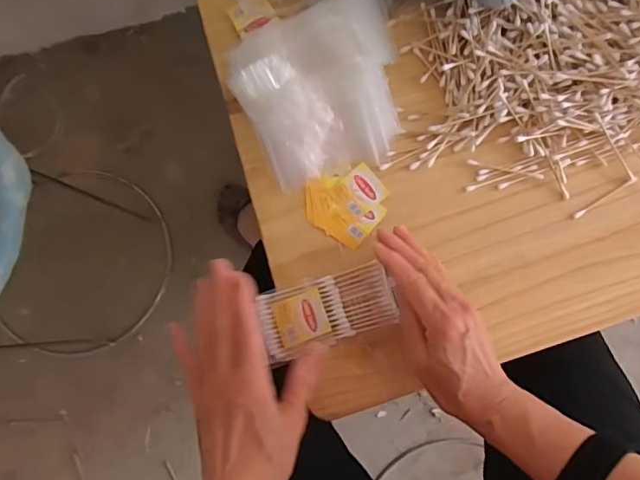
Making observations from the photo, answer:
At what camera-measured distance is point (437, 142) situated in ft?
1.49

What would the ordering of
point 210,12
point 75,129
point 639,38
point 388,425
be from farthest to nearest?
point 75,129
point 388,425
point 210,12
point 639,38

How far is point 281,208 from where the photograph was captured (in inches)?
18.18

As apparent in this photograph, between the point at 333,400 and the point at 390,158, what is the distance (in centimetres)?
21.9

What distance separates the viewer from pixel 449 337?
36.0cm

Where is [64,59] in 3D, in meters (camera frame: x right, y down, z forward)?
(-0.496, -0.355, 1.009)

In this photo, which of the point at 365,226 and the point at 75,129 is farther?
the point at 75,129

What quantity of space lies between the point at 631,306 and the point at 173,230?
765 mm

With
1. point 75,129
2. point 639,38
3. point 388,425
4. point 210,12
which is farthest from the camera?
point 75,129

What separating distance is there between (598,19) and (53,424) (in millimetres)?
1016

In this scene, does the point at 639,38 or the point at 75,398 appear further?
the point at 75,398

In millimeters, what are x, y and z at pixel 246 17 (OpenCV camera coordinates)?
(-68, -210, 473)

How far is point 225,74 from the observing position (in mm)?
476

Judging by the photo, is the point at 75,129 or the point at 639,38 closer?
the point at 639,38

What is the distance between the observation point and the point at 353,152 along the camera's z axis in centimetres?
45.9

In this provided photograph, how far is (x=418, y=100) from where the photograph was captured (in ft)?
1.52

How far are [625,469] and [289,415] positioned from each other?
22.0cm

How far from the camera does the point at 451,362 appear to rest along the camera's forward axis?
0.36 m

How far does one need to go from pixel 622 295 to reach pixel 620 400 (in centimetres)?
11.5

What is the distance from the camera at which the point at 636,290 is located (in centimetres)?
43.6

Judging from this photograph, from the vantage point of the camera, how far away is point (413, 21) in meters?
0.47

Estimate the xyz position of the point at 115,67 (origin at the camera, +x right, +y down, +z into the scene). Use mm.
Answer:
(-401, -345, 1017)

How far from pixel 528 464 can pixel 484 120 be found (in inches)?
11.08
